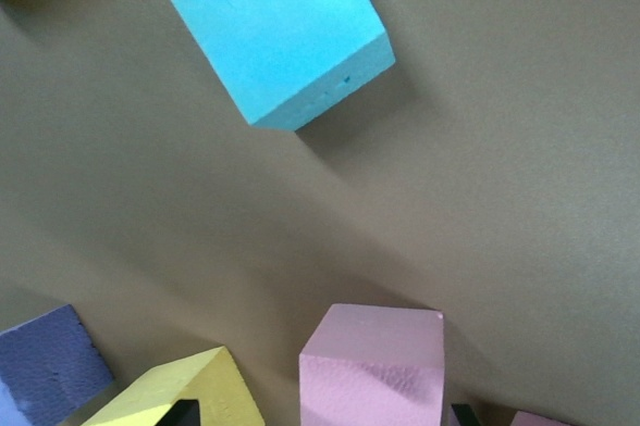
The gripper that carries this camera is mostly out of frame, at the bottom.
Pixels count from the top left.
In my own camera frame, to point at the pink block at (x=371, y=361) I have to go up.
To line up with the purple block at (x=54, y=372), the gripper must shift left.
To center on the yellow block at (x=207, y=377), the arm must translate left.
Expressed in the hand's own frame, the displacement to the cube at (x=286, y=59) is 0 in left, 5 in up and 0 in back.
